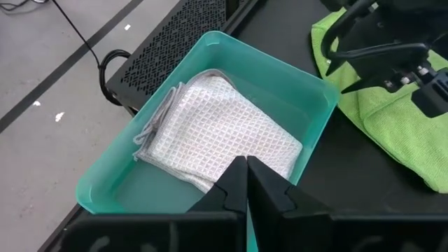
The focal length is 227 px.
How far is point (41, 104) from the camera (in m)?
1.279
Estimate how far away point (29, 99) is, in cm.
129.3
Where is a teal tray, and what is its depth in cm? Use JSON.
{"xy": [281, 66], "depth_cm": 28.6}
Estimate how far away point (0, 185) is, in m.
1.107
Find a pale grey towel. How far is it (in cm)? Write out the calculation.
Position in the image: (217, 129)
Edge pixels: (192, 183), (251, 103)
Apparent span = √((251 - 192)² + (183 - 103)²) = 99 px
True span ≈ 12.9 cm
Depth = focal length · true span / apparent span = 227 · 12.9 / 99 = 29.6 cm
